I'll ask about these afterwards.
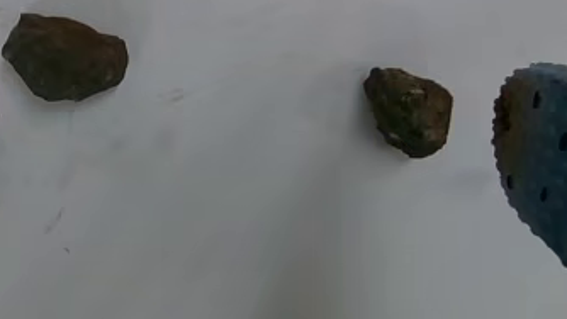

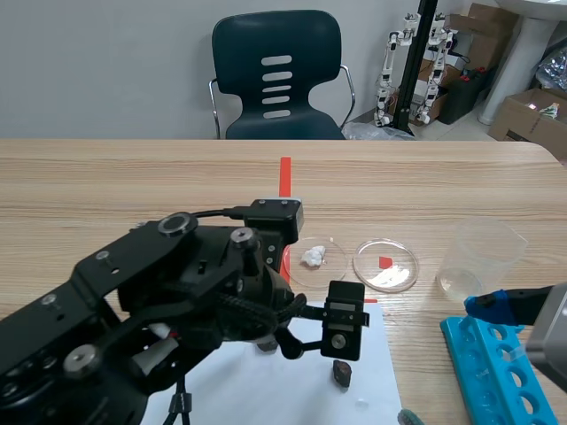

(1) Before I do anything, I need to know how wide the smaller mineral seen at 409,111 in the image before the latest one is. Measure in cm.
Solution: The span of the smaller mineral seen at 409,111 in the image before the latest one from edge to edge is 2.0 centimetres.
